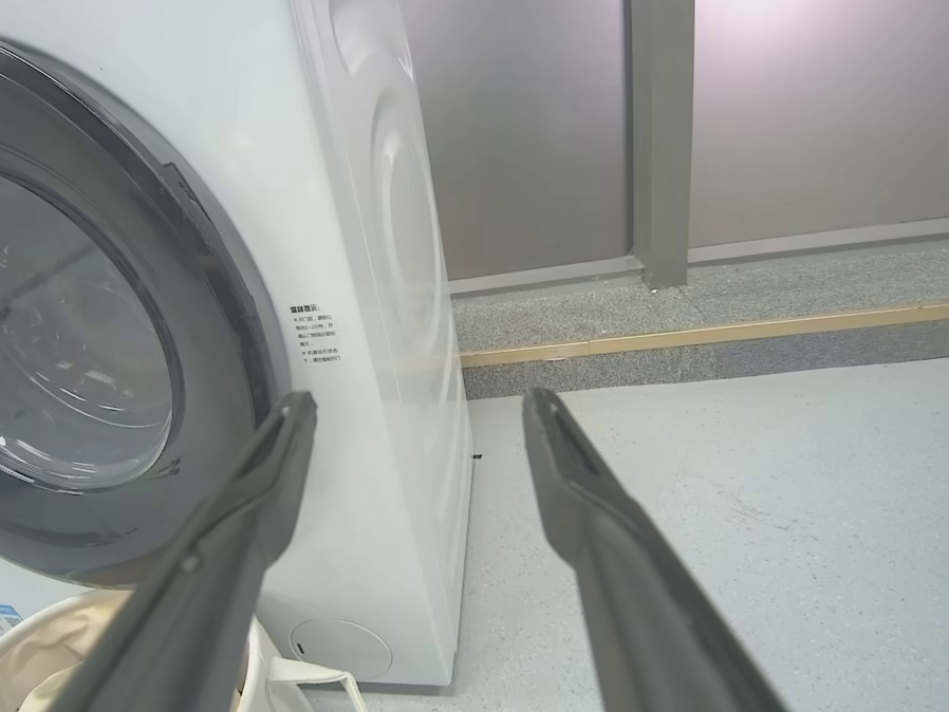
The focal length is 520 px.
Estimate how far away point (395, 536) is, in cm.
47.1
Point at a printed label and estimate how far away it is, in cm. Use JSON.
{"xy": [317, 335], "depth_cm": 39.6}
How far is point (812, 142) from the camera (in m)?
1.133
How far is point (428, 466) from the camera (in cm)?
54.4
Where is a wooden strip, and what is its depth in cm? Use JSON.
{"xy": [857, 319], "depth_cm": 97.8}
